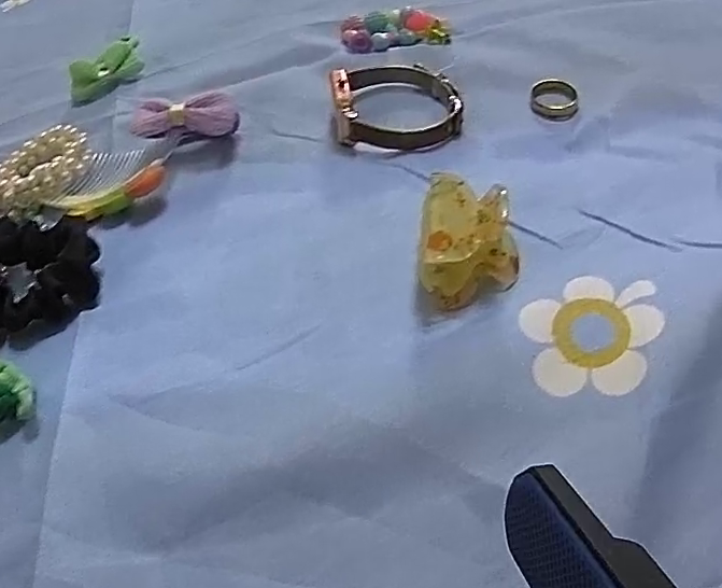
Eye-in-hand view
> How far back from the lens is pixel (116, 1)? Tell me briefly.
I'd say 0.427 metres.
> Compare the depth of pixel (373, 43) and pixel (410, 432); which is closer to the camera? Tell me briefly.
Pixel (410, 432) is nearer.
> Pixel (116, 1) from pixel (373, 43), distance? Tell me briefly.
Estimated: 0.221 metres.
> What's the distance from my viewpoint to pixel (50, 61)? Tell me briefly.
Roughly 0.387 metres.
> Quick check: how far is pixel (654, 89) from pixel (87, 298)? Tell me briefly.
That's roughly 0.271 metres.
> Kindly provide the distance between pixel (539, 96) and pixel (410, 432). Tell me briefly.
Roughly 0.180 metres.
